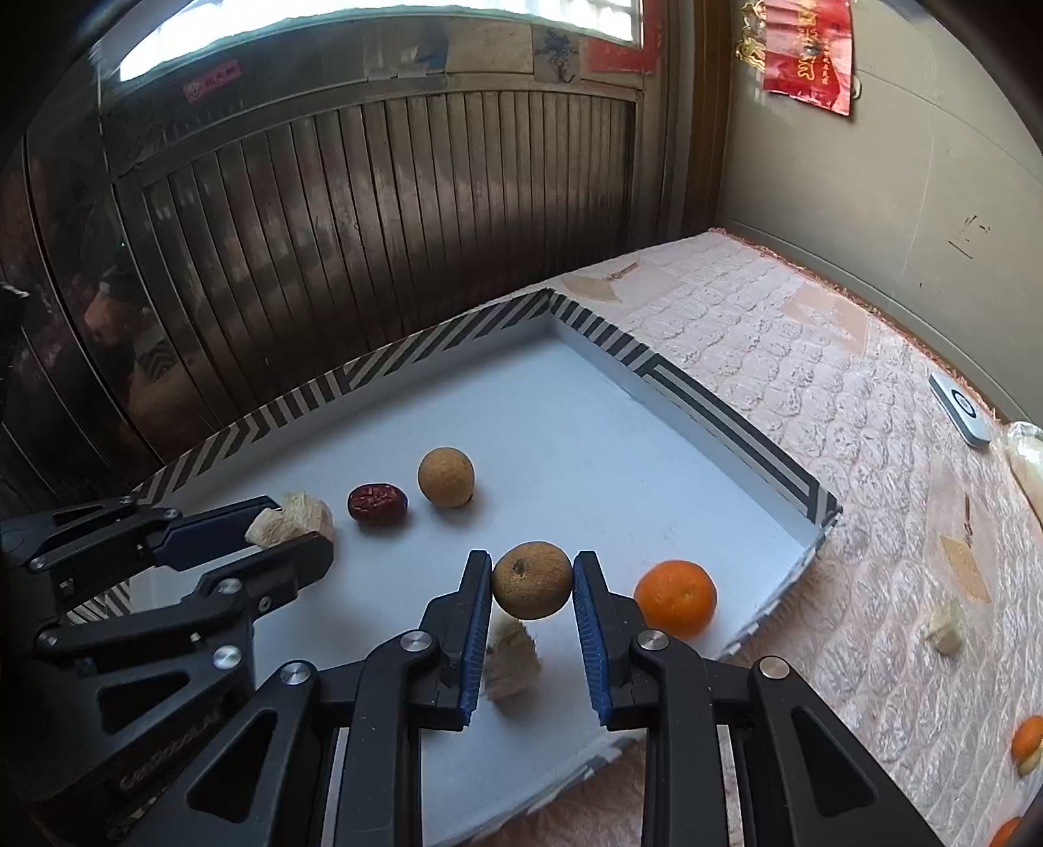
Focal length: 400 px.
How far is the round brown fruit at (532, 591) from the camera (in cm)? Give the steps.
Actual span ≈ 2.3 cm
Opposite edges: (529, 541), (535, 619)
Span in pixels = √((535 - 529)² + (619 - 541)²) = 78 px
Depth = focal length · actual span / span in pixels = 400 · 2.3 / 78 = 11.8 cm
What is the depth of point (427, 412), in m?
0.230
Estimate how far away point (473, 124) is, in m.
0.300
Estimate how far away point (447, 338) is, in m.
0.236
